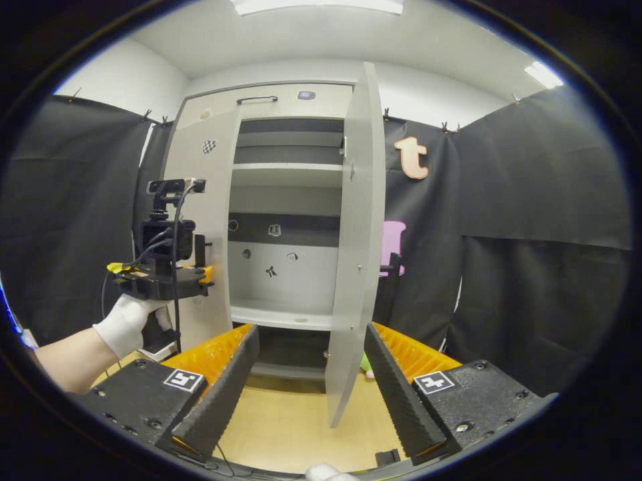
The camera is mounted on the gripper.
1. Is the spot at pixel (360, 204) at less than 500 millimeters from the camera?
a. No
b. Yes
b
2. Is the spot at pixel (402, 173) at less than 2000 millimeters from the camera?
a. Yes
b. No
a
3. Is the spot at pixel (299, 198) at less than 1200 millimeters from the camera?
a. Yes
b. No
a
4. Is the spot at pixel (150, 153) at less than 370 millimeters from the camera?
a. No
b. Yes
a
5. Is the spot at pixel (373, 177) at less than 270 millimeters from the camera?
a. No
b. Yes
b
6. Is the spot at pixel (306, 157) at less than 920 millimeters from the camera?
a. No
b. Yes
b
